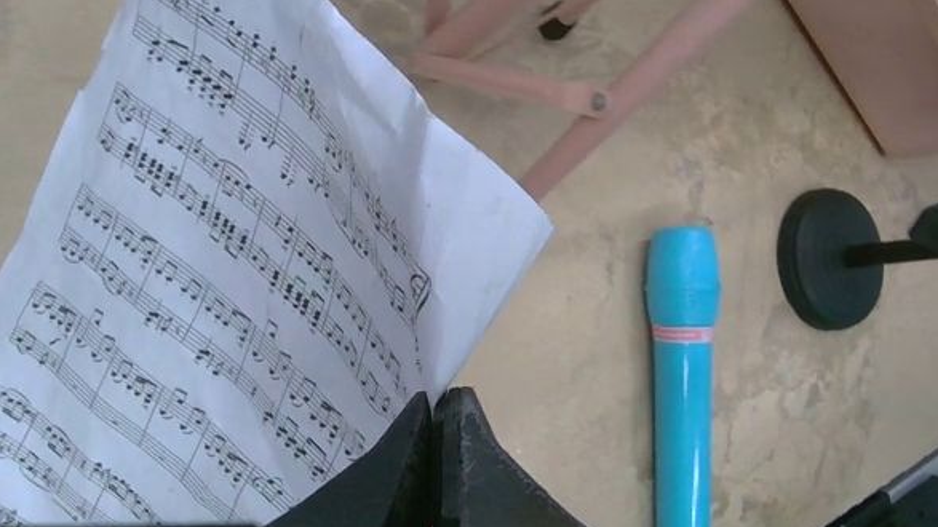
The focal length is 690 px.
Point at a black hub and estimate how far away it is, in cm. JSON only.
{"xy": [831, 289], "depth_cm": 50.9}
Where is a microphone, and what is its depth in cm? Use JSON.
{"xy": [681, 265], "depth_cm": 41.3}
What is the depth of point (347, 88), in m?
0.152
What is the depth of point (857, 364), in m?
0.542
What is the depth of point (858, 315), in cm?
52.1
